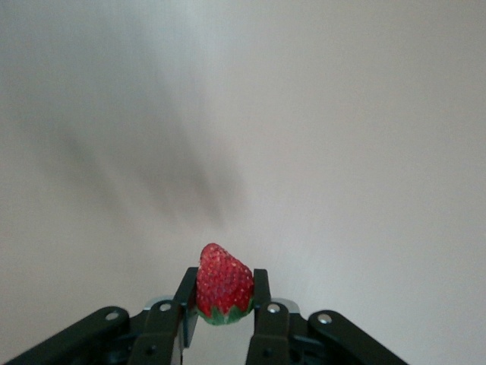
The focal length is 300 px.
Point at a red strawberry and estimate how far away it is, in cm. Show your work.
Location: (225, 284)
Opposite edges: (225, 250), (225, 323)
Size in the image = 323 - 250 = 73 px
Real size ≈ 3.3 cm
Depth = focal length · real size / size in the image = 300 · 3.3 / 73 = 13.6 cm
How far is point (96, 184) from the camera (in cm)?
22.0
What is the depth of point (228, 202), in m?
0.232
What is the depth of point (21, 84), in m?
0.209
